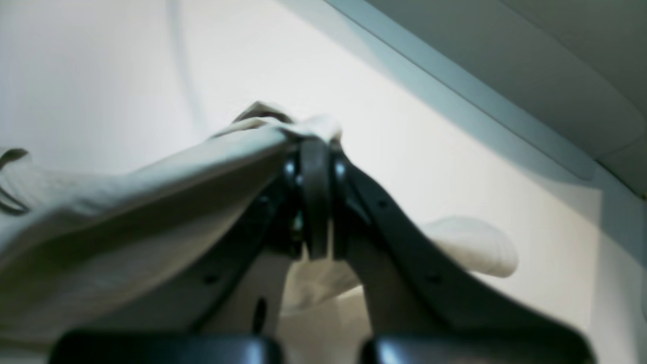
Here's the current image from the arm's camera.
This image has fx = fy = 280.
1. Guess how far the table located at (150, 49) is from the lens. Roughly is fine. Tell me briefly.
In camera coordinates, the table located at (150, 49) has a depth of 0.32 m.
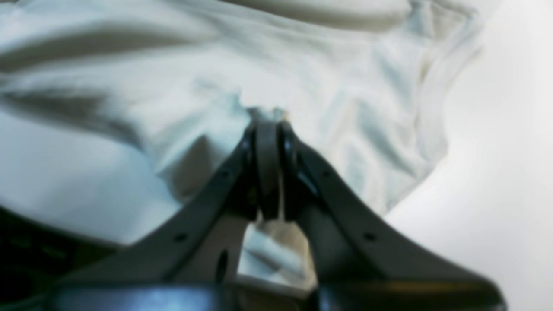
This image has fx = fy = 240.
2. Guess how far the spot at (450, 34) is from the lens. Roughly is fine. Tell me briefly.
In camera coordinates, the spot at (450, 34) has a depth of 0.25 m.
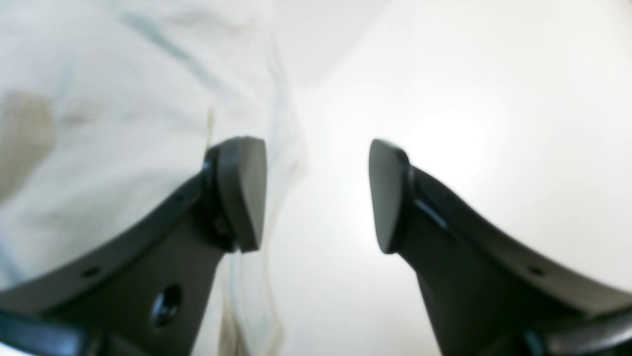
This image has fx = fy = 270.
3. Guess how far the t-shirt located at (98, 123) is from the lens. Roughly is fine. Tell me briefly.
In camera coordinates, the t-shirt located at (98, 123) has a depth of 0.23 m.
